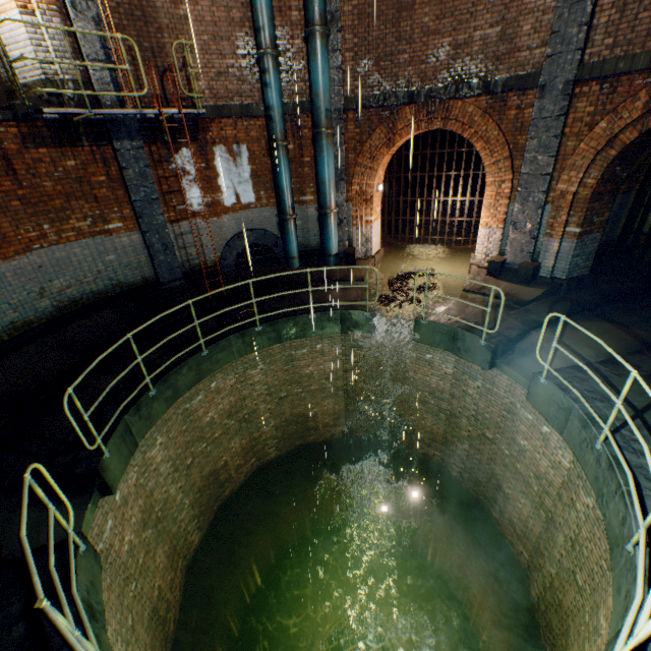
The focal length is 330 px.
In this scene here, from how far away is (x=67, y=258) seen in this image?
25.2 feet

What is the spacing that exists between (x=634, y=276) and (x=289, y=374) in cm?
1028

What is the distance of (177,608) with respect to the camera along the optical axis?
23.7 feet

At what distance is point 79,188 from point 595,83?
11517 mm

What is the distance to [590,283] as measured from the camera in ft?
28.6

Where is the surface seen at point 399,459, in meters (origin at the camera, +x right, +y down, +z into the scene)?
(2.51, 4.56, 11.09)

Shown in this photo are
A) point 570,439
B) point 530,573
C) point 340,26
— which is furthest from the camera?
point 340,26

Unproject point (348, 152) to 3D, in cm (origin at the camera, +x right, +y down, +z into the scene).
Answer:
(69, -522, 980)

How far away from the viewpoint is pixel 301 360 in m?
9.51

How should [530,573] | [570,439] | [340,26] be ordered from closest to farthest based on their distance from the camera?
[570,439]
[530,573]
[340,26]

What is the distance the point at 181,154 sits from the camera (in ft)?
28.9

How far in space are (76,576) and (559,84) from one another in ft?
38.0

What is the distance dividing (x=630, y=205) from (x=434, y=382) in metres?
7.42

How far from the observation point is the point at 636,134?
6516mm

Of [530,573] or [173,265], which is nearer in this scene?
[530,573]

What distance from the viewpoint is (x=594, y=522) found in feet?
16.4

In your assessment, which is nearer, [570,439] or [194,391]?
[570,439]

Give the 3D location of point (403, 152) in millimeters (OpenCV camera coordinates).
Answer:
(2843, -6335, 11891)

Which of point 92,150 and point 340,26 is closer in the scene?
point 92,150

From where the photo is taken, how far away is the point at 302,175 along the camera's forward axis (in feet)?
33.1

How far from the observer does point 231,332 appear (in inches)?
313

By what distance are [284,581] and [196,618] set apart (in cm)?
523

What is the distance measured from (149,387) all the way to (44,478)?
6.50 feet
